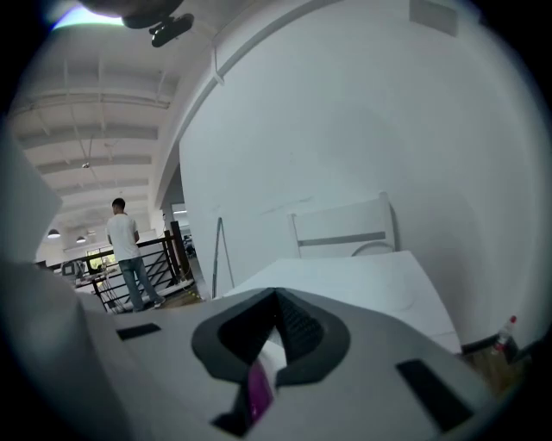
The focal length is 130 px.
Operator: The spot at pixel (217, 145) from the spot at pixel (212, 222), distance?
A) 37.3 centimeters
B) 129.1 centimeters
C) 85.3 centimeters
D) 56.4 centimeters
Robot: D) 56.4 centimeters
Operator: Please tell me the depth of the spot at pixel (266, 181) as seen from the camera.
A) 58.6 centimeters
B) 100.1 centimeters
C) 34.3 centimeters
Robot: A) 58.6 centimeters
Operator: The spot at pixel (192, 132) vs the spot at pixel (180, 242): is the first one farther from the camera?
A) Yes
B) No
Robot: B) No
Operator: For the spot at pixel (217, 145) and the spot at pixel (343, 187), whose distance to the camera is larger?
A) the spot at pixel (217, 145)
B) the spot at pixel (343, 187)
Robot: A) the spot at pixel (217, 145)
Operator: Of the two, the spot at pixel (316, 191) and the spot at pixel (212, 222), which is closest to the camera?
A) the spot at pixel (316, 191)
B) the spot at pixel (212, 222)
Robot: A) the spot at pixel (316, 191)
